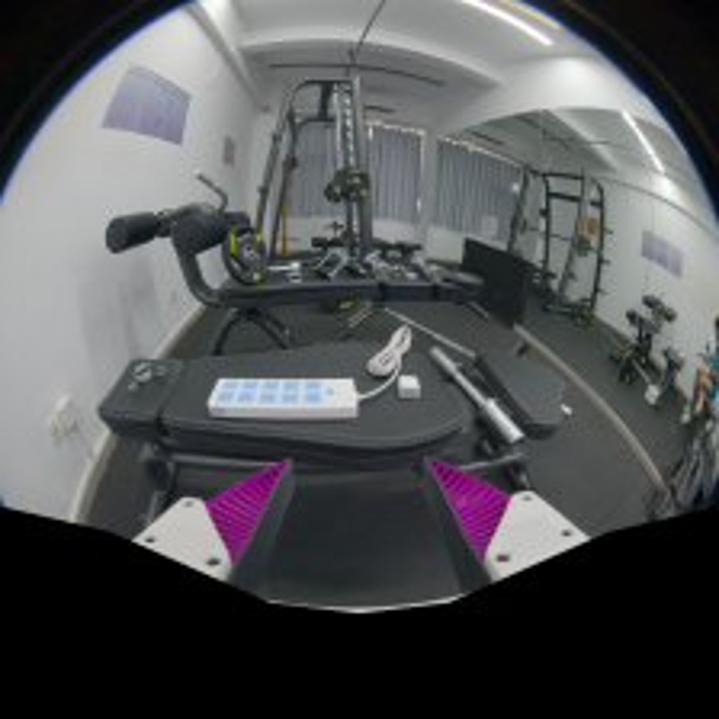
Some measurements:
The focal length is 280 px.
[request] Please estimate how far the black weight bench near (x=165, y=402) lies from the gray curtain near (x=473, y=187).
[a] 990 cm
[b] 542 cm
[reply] b
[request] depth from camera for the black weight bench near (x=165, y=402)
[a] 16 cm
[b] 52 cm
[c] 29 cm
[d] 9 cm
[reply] b
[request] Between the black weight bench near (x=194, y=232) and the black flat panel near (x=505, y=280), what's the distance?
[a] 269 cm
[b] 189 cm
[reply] a
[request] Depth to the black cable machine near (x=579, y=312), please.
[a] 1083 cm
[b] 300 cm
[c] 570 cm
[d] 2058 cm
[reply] b
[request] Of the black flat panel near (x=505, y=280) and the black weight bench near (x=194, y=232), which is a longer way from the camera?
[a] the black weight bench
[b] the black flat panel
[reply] b
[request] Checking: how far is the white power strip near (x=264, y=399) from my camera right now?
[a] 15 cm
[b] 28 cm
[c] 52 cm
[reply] c
